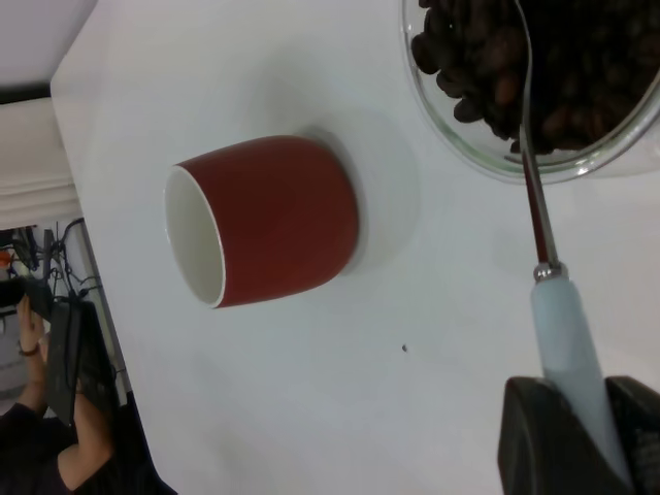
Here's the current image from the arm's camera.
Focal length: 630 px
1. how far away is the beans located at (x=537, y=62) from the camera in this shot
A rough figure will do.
16 centimetres.
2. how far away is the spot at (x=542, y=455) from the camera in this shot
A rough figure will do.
10 centimetres.
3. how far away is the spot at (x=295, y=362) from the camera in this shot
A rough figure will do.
47 centimetres.
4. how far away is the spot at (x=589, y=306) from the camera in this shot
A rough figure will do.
25 centimetres.
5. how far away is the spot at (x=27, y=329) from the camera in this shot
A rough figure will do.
207 centimetres.
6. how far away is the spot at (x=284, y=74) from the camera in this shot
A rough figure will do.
38 centimetres.
